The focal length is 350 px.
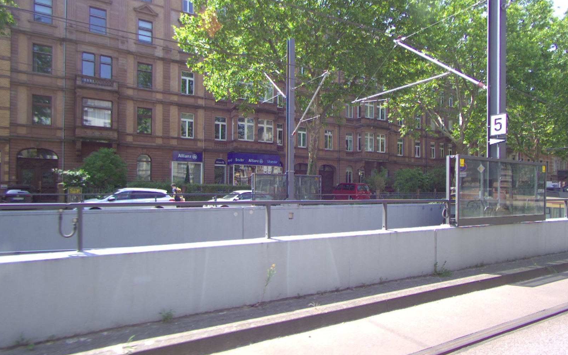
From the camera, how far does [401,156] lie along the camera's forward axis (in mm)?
45433

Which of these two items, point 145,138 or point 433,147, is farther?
point 433,147

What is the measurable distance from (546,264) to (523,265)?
60 cm

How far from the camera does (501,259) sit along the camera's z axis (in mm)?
6558

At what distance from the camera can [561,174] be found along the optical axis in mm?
66635

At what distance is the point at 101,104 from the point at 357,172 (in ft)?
90.2

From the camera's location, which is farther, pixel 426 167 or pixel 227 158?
pixel 426 167

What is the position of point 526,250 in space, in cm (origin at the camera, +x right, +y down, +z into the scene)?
(499, 144, 709)

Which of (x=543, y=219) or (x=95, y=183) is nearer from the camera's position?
(x=543, y=219)

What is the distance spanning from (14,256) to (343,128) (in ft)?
115

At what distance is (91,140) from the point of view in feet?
88.9

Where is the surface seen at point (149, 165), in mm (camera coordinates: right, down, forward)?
(-11459, -1002, 30037)

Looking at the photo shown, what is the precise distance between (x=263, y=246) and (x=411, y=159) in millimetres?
38165

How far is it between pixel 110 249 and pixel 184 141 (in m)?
21.9

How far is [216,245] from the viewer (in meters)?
12.0

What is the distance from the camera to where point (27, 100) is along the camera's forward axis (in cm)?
2575

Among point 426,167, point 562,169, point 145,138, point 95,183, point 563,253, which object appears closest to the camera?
point 563,253

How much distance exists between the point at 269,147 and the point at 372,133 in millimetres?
13946

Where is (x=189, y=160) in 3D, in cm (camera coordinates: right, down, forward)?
(-851, -149, 3151)

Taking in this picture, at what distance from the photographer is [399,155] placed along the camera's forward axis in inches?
1782

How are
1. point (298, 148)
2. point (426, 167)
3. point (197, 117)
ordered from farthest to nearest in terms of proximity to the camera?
point (426, 167) → point (298, 148) → point (197, 117)

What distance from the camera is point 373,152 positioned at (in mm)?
40968

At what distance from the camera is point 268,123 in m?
34.4
